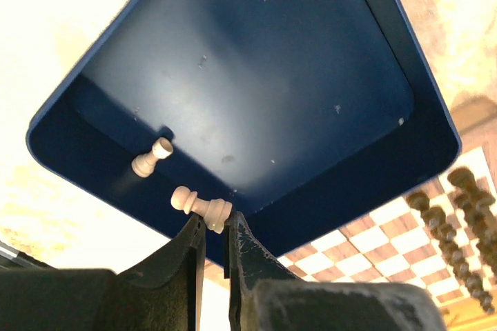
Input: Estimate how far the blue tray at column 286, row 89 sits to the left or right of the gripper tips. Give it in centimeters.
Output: right by 4.1
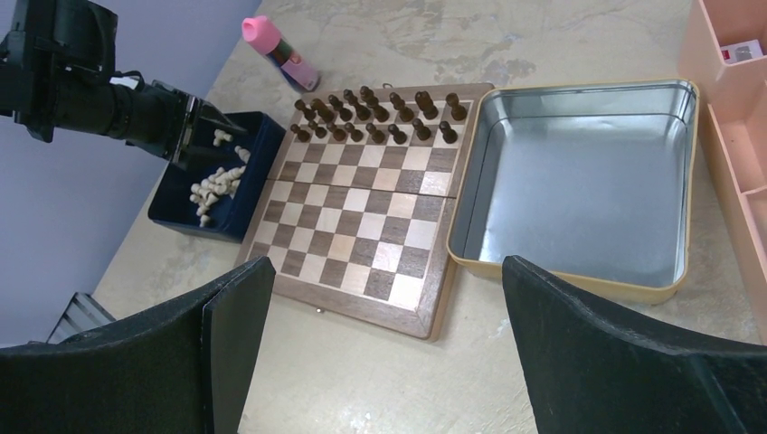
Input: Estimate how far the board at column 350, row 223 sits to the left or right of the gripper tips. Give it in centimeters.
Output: left by 4.5
